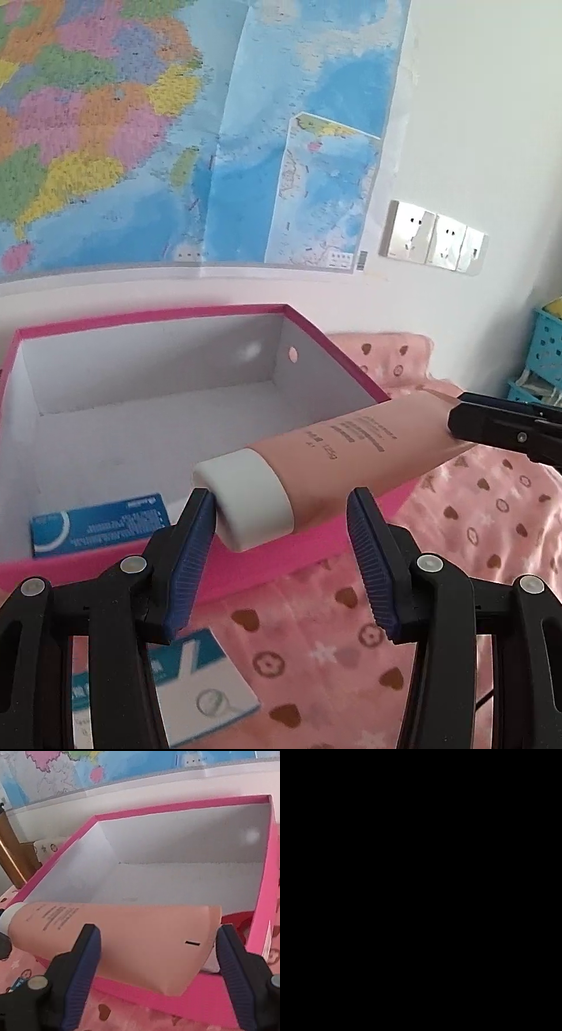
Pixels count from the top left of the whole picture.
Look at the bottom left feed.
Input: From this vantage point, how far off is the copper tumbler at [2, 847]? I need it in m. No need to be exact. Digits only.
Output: 0.53
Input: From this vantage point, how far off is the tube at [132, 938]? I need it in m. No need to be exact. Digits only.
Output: 0.12
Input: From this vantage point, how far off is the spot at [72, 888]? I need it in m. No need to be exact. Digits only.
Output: 0.41
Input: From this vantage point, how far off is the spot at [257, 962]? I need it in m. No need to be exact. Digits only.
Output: 0.09
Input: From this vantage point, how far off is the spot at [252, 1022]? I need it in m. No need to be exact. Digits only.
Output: 0.07
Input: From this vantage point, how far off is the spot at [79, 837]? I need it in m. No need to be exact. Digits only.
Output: 0.41
